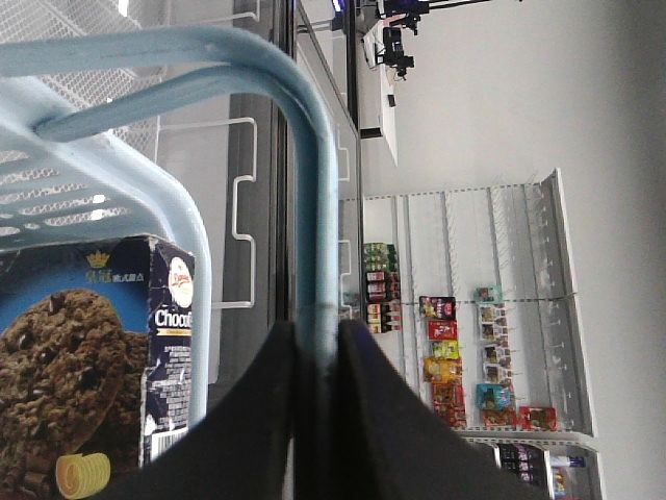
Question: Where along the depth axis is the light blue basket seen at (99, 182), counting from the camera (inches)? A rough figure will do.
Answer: 9 in.

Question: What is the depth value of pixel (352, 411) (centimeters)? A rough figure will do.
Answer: 9 cm.

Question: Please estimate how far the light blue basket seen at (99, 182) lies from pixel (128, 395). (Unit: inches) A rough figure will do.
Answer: 4 in.

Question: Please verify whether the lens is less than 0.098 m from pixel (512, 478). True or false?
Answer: True.

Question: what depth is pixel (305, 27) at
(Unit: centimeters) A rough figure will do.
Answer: 121 cm.

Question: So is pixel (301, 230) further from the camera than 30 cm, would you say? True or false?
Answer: False.

